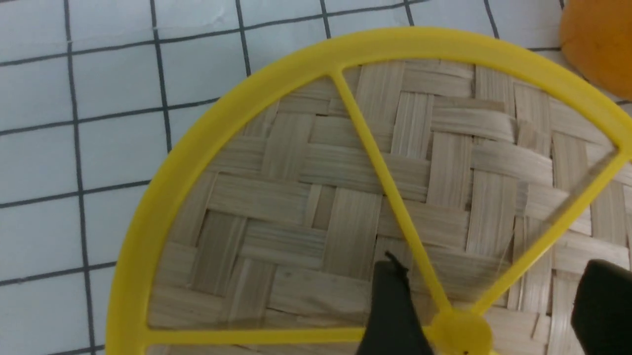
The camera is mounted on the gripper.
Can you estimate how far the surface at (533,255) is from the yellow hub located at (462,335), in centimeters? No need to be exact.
4 centimeters

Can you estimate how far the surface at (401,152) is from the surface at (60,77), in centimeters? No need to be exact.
20 centimeters

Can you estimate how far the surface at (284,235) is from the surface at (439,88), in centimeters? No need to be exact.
7 centimeters

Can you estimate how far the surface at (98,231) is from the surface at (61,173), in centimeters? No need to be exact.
4 centimeters

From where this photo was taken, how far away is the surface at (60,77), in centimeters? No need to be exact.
24 centimeters

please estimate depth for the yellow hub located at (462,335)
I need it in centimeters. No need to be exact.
13 centimeters

